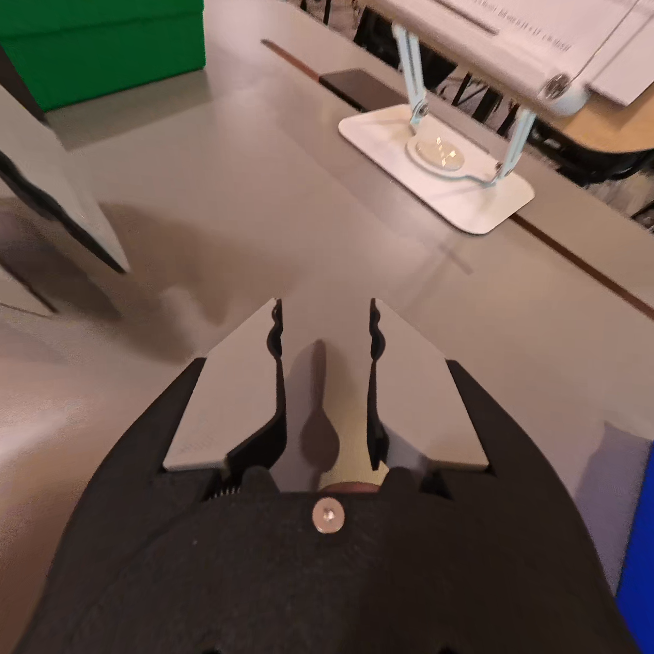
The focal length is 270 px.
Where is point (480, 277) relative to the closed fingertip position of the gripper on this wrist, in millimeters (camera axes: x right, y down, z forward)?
(144, -32, 106)

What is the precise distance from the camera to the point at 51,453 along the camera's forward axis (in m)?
0.136

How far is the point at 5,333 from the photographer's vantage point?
6.22 inches

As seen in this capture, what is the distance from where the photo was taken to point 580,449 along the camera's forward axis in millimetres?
191

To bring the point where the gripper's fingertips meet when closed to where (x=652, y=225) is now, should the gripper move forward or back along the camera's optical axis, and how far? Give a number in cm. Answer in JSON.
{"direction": "forward", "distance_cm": 138.5}

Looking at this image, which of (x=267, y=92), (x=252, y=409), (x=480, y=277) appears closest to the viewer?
(x=252, y=409)

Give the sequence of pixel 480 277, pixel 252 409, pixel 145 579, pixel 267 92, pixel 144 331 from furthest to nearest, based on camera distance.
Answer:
1. pixel 267 92
2. pixel 480 277
3. pixel 144 331
4. pixel 252 409
5. pixel 145 579

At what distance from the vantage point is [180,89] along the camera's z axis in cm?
31.5

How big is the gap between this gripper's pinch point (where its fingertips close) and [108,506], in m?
0.118

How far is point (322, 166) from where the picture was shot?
296mm

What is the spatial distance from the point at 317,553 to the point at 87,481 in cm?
15.0

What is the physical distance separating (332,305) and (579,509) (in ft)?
0.674

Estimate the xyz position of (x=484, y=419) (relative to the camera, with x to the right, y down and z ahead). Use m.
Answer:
(0.042, 0.024, 0.073)

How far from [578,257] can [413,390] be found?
0.351 metres

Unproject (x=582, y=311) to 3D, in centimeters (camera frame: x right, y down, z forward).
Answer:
(24.5, -1.5, 26.2)

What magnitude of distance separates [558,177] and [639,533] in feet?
1.409

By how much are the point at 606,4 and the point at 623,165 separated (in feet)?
5.682

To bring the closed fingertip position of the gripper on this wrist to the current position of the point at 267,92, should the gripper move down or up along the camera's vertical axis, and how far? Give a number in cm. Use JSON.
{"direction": "up", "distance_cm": 28.4}

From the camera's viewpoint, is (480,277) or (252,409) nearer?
(252,409)

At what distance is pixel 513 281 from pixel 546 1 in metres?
0.187

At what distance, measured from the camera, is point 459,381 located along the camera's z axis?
0.084 m

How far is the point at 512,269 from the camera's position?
273 millimetres

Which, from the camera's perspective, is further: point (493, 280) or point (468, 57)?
point (493, 280)

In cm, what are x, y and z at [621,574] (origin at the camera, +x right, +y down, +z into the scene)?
(17.0, 14.3, 15.8)

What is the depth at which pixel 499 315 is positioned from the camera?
0.239m

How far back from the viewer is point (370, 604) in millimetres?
40

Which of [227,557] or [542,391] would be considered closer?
[227,557]
